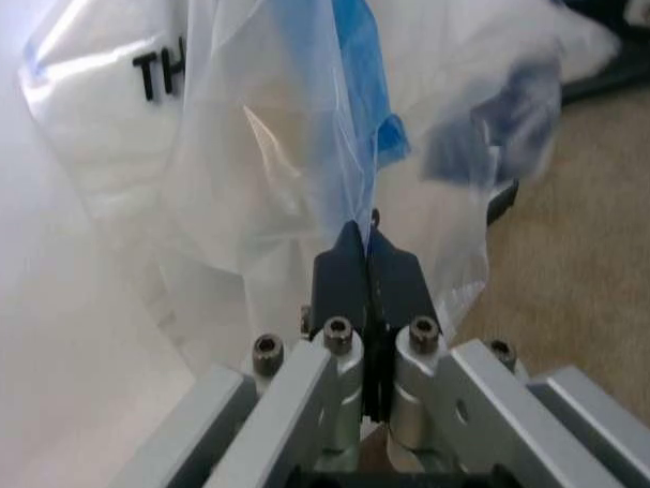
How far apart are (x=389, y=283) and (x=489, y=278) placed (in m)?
0.67

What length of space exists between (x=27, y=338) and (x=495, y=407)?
0.40 meters

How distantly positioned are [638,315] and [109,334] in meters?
0.84

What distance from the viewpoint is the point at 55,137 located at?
236 mm

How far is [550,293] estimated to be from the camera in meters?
0.67

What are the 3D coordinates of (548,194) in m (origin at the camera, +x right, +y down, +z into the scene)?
(0.511, -0.084, 0.784)

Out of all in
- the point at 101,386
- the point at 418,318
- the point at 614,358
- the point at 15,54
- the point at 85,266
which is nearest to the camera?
the point at 418,318

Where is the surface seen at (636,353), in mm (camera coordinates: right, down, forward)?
(538, 141, 591)

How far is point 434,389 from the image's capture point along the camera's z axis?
3.23 inches

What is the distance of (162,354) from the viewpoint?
1.363 ft

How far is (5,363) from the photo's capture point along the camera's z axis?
1.039 ft

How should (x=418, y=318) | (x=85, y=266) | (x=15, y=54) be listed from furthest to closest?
(x=85, y=266) > (x=15, y=54) > (x=418, y=318)

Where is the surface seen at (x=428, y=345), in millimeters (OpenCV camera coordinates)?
(25, 19, 85)

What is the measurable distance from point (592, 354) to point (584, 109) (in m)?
0.55

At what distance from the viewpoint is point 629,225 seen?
71.5 centimetres

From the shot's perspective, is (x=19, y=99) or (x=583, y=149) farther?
(x=583, y=149)

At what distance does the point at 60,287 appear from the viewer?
0.31 m

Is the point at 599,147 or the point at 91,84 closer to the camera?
the point at 91,84

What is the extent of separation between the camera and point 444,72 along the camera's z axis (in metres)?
0.43

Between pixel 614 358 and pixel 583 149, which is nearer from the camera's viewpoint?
pixel 614 358

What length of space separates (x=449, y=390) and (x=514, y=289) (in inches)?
27.50

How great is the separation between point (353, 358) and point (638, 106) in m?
1.17

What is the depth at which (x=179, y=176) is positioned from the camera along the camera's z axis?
0.889ft
